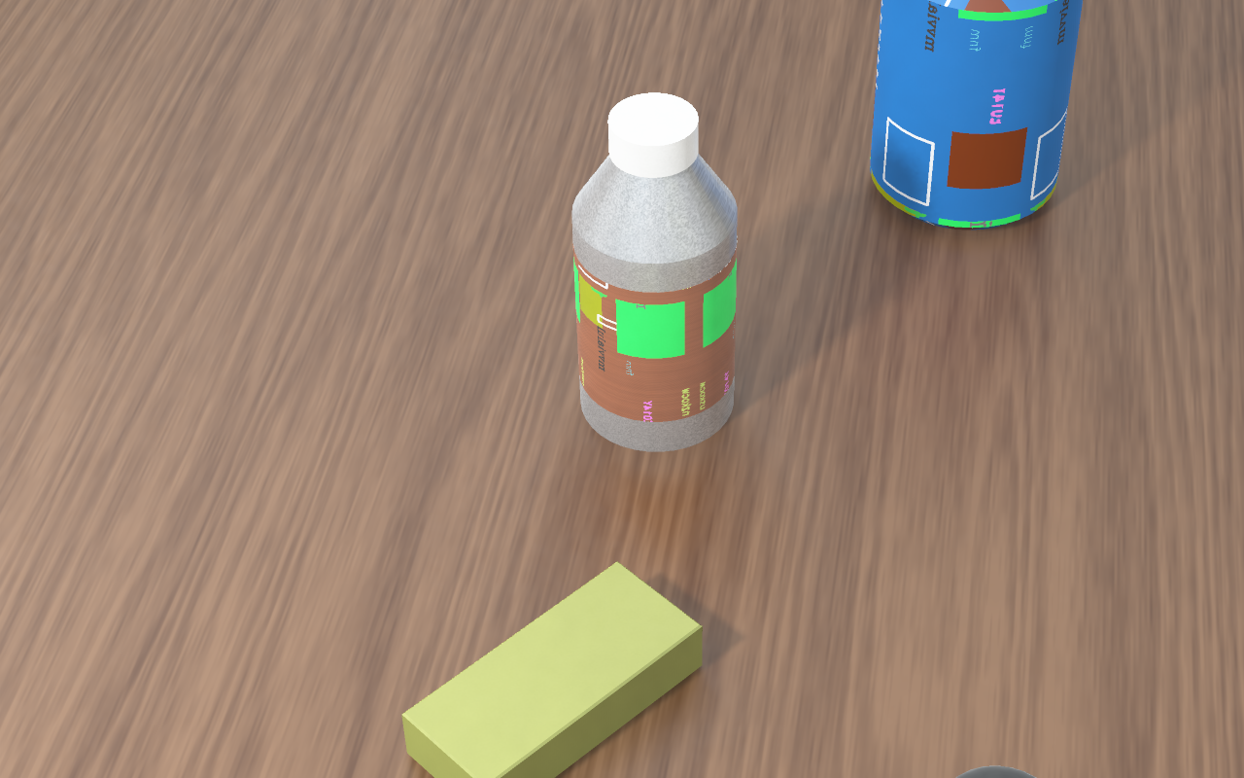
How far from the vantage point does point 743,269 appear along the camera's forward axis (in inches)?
34.21

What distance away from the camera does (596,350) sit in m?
0.77

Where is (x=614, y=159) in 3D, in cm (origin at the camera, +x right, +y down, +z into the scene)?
(-0.2, -7.7, 73.1)

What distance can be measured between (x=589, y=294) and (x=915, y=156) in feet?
0.57

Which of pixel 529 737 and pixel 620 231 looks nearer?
pixel 529 737

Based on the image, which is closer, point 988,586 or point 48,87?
point 988,586

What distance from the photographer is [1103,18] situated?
3.259 feet

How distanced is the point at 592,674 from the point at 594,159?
298mm

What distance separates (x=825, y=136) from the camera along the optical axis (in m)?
0.93

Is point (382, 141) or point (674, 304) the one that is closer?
point (674, 304)

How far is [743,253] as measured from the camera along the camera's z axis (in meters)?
0.88

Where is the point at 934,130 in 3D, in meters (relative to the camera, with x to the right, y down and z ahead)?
(0.121, -0.100, 0.849)

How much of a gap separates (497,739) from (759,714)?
8.8cm

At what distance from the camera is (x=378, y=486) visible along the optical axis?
78.5 centimetres

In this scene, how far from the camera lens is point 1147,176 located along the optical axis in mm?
907

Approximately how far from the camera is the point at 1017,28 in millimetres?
813

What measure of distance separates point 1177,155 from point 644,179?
0.29 metres
